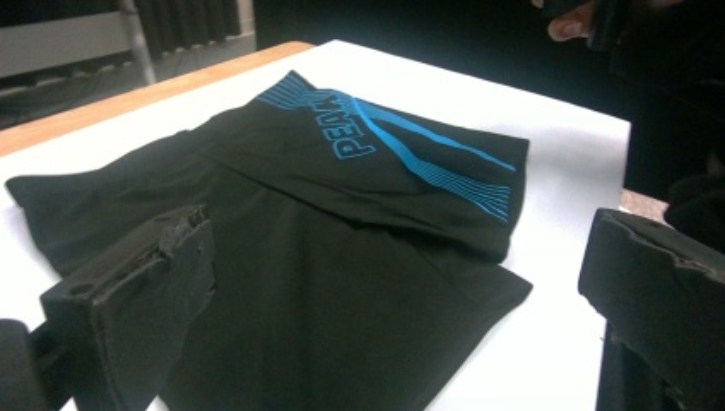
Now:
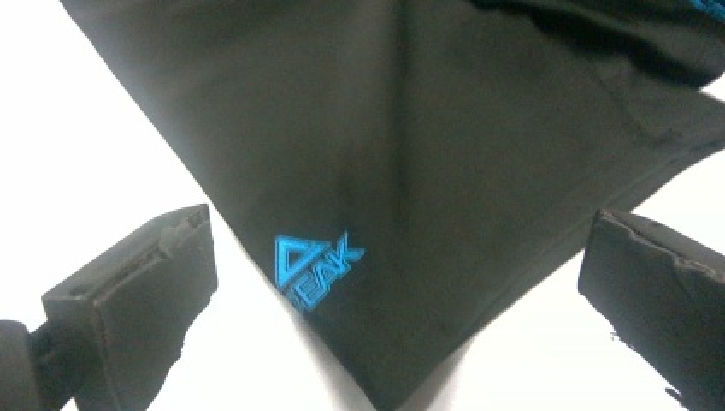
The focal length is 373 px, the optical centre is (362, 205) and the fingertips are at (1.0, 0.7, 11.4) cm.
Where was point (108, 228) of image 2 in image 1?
out of view
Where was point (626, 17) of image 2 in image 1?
[446, 227]
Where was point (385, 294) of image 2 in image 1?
out of view
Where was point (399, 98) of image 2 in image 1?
[303, 299]
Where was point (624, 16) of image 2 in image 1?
[445, 226]
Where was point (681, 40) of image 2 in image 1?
[479, 236]
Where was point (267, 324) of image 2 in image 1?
out of view
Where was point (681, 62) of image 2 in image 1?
[482, 250]
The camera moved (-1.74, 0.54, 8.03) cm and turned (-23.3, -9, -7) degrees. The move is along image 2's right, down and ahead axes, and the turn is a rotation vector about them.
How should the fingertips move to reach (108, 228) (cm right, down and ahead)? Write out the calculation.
Match in image 1: out of view, so can't triangulate
Estimated depth ≈ 13.6 cm
Right of the camera = (x - centre x) × depth / focal length = (108 - 362) × 13.6 / 373 = -9.3 cm
Down from the camera = (y - centre y) × depth / focal length = (228 - 205) × 13.6 / 373 = 0.8 cm
Offset = (right, down, depth) - fingertips = (-9.3, 0.8, 13.6) - (1.0, 0.7, 11.4) = (-10.3, 0.1, 2.2) cm
If I closed now, would that point be between the fingertips? no
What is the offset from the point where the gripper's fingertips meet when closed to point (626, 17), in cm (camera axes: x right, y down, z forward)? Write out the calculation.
Match in image 1: (446, 227)
Lens distortion: small
With the camera's turn undone = (446, 227) rotated by (23.3, 9, 7) degrees = (524, 83)
Disparity in x = 524 - 626 = -102 px
Pixels from centre = 524 - 362 = 162 px
Depth = (focal length × move right - pixels from centre × move ahead) / disparity = (373 × (-1.74) - 162 × 8.03) / (-102) = (-649.02 - 1300.86) / (-102) = -1949.88 / (-102) = 19.1 cm
Right of the camera ≈ 13.7 cm
Down from the camera ≈ -9.7 cm
Offset = (right, down, depth) - fingertips = (13.7, -9.7, 19.1) - (1.0, 0.7, 11.4) = (12.7, -10.4, 7.7) cm
If I closed now, would that point be between the fingertips? no
